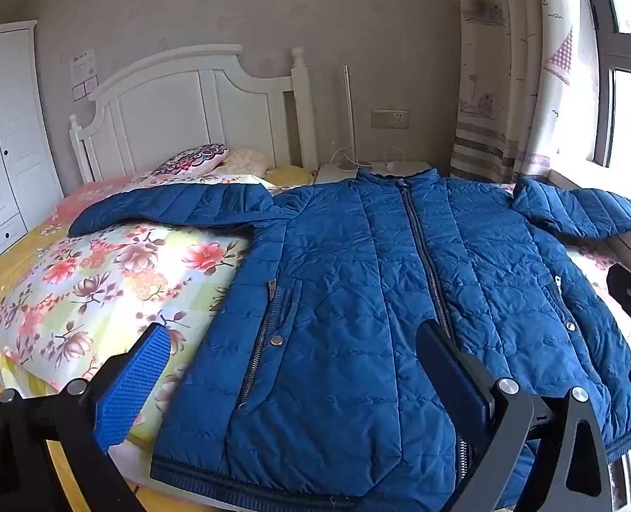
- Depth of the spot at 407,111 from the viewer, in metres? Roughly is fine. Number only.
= 1.18
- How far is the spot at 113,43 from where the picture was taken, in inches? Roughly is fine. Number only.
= 41
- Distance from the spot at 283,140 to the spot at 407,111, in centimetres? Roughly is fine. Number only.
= 60
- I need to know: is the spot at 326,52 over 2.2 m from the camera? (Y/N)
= N.
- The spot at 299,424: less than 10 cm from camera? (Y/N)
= N.
